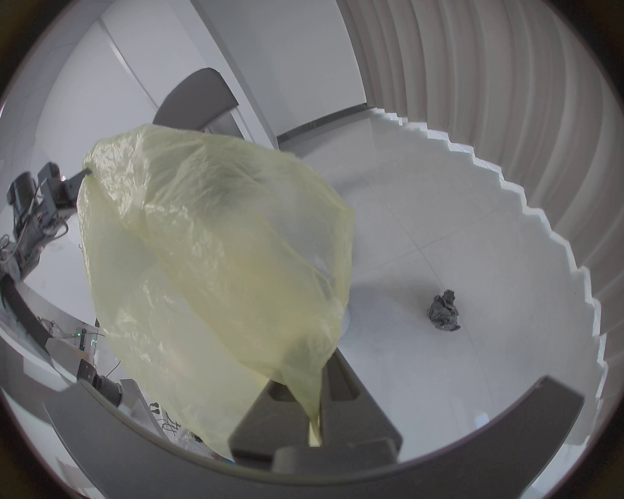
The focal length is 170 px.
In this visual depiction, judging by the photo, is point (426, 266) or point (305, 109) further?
point (305, 109)

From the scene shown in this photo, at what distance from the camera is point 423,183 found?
0.739 metres

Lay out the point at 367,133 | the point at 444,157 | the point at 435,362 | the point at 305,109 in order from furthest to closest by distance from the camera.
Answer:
1. the point at 305,109
2. the point at 367,133
3. the point at 444,157
4. the point at 435,362

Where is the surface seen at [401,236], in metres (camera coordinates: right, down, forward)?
(0.368, -0.058, 0.639)

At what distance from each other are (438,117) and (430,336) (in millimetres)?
1340

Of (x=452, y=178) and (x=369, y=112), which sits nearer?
(x=452, y=178)

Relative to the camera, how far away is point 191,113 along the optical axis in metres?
0.425

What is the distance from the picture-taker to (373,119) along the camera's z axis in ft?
4.508

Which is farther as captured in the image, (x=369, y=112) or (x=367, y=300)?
(x=369, y=112)

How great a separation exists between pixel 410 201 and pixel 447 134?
758 mm

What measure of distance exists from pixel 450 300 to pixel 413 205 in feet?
1.676

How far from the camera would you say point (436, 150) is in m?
0.840

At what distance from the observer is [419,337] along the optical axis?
1.421ft

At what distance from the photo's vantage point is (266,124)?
1.338 m

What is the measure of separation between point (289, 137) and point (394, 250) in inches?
69.81

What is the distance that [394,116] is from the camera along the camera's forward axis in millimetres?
1281

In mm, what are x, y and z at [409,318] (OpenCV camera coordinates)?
(317, 221, 475)

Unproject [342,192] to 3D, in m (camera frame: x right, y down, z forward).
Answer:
(0.167, -0.318, 0.901)

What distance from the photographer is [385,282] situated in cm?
56.9

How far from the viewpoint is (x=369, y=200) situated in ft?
2.627

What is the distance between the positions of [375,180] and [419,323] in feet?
2.451

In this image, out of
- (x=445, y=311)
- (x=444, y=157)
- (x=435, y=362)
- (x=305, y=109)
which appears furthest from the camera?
(x=305, y=109)

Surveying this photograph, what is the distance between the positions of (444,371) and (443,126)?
1.407 metres
